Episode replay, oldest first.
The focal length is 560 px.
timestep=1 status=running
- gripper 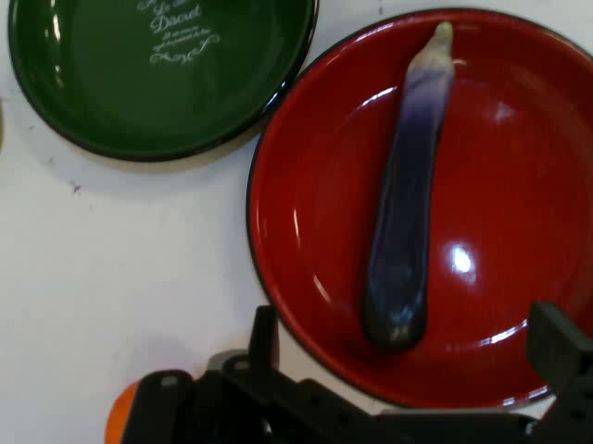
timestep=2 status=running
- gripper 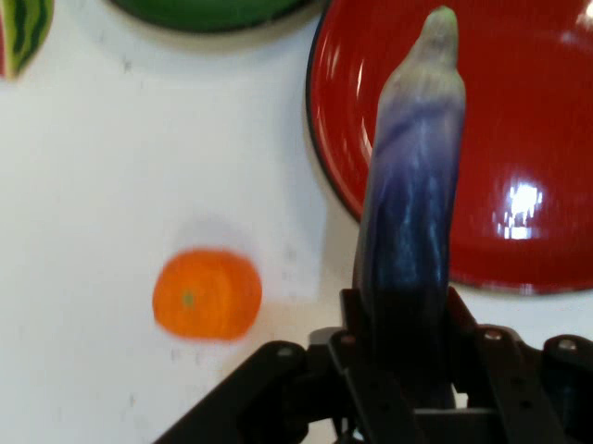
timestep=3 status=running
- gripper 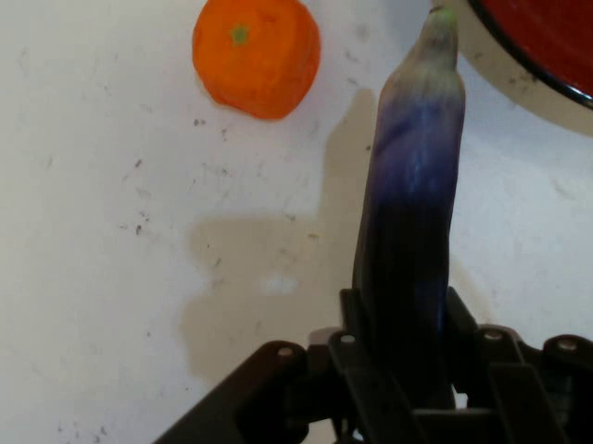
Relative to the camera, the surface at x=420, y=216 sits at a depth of 0.157 m.
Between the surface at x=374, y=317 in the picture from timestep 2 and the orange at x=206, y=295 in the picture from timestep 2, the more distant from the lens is the orange at x=206, y=295 in the picture from timestep 2.
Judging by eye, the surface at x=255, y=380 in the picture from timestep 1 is 0.120 m from the camera.
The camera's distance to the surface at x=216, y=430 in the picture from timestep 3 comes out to 0.102 m.
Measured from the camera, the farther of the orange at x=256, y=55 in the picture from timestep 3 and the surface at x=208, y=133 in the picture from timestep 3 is the surface at x=208, y=133 in the picture from timestep 3.
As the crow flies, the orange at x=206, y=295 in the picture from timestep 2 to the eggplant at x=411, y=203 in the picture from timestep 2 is 0.188 m.
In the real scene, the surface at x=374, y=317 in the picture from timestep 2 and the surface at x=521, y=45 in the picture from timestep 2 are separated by 0.255 m, point to point.
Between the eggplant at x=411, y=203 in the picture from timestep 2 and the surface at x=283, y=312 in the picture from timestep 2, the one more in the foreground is the eggplant at x=411, y=203 in the picture from timestep 2.
